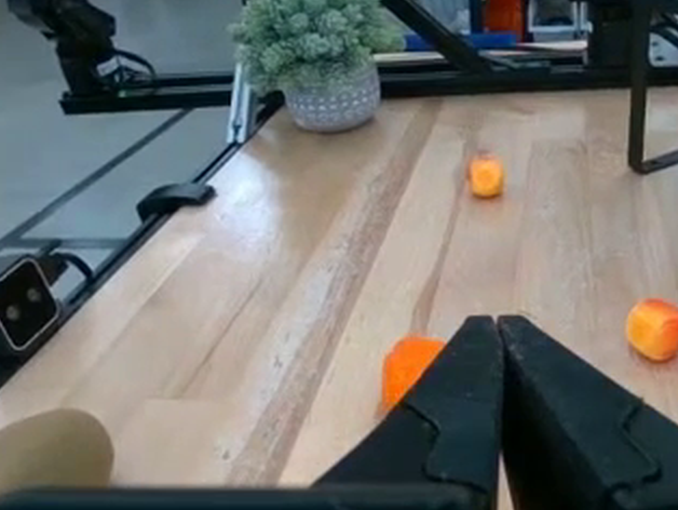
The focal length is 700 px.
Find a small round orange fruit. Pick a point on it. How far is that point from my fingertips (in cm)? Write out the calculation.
Where the fingertips would meet: pixel (491, 344), depth ≈ 10.9 cm
Small round orange fruit: pixel (659, 320), depth ≈ 34.0 cm
Forward = object depth - fingertip depth = 34.0 - 10.9 = 23.1 cm
Right of the fingertips ≈ 10.5 cm
Down from the fingertips ≈ 2.8 cm
Total distance = √(forward² + right² + down²) = √(23.1² + 10.5² + 2.8²) = 25.5 cm
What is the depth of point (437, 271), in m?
0.444
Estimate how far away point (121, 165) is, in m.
2.961
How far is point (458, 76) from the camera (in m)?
0.738
